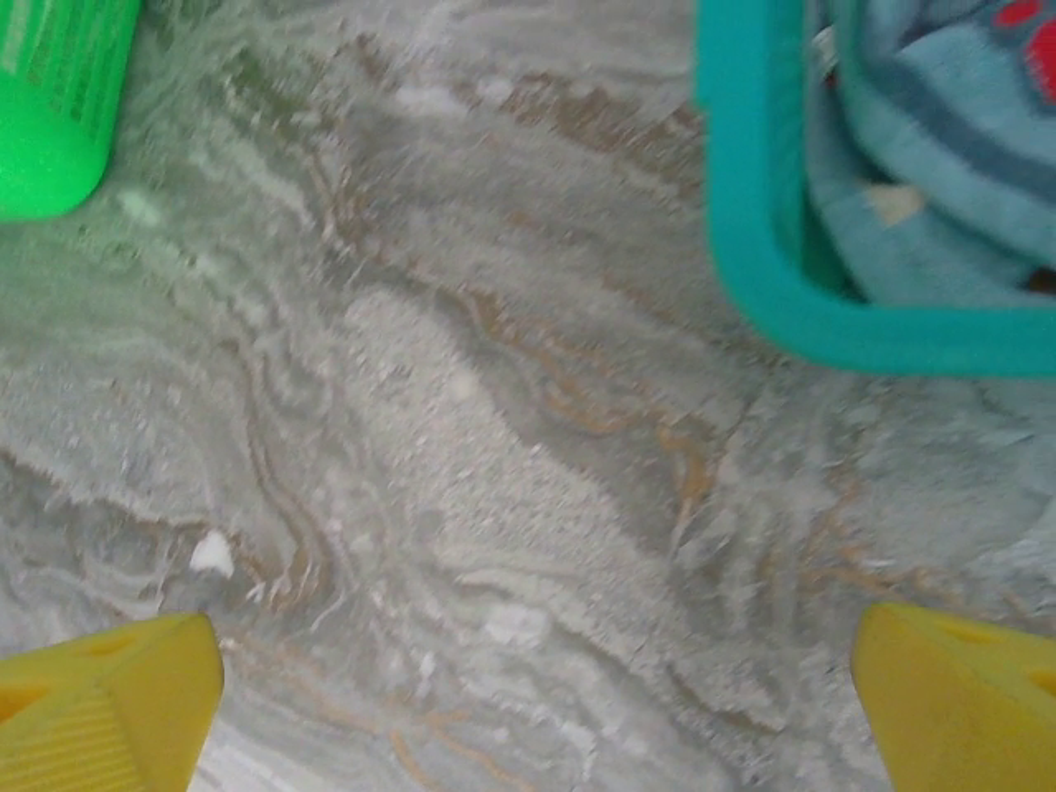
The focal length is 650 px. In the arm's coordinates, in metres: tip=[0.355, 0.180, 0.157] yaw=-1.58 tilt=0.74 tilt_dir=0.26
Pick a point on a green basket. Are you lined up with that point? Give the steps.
Green basket: at (63, 48)
Spot straight below the gripper: (632, 597)
Gap right in the image ≈ -0.233 m
Gap up in the image ≈ 0.240 m
Image right, in the arm's axes = (cos(yaw), sin(yaw)) = (cos(-1.58), sin(-1.58)) = (-0.009, -1.000)
Image up, in the arm's axes = (-sin(yaw), cos(yaw)) = (1.000, -0.009)
Move = gap right × image right + gap up × image up = -0.233 × (-0.009, -1.000) + 0.240 × (1.000, -0.009) = (0.242, 0.231) m
New position = tip + move = (0.355, 0.180) + (0.242, 0.231) = (0.597, 0.411) m
Length of the move = √(0.242² + 0.231²) = 0.335 m
Lined up (within 0.02 m)? 0.335 ≥ 0.02, so no
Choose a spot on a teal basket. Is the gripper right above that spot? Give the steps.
Teal basket: at (779, 264)
Spot straight below the gripper: (632, 597)
Gap right in the image ≈ 0.045 m
Gap up in the image ≈ 0.070 m
Image right, in the arm's axes = (cos(yaw), sin(yaw)) = (cos(-1.58), sin(-1.58)) = (-0.009, -1.000)
Image up, in the arm's axes = (-sin(yaw), cos(yaw)) = (1.000, -0.009)
Move = gap right × image right + gap up × image up = 0.045 × (-0.009, -1.000) + 0.070 × (1.000, -0.009) = (0.070, -0.046) m
New position = tip + move = (0.355, 0.180) + (0.070, -0.046) = (0.425, 0.134) m
Length of the move = √(0.070² + (-0.046)²) = 0.084 m
Lined up (within 0.02 m)? 0.084 ≥ 0.02, so no
